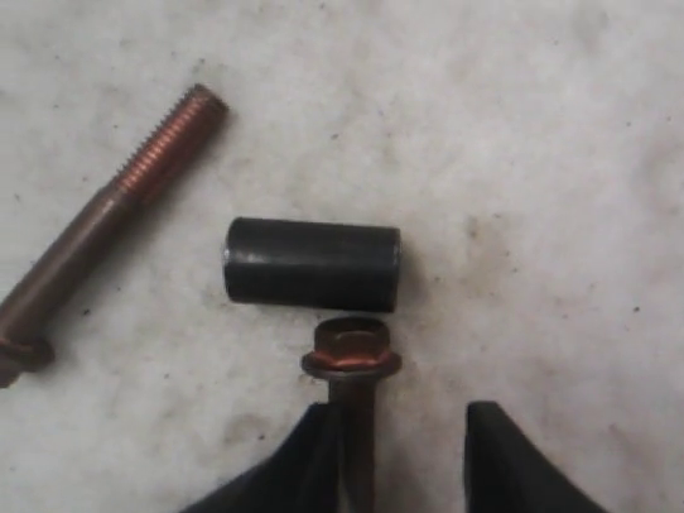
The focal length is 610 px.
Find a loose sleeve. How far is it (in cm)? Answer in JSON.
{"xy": [312, 264], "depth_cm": 11.9}
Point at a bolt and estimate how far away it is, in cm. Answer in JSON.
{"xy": [355, 418], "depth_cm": 12.4}
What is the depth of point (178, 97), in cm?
13.1
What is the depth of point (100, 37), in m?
0.131
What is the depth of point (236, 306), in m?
0.134
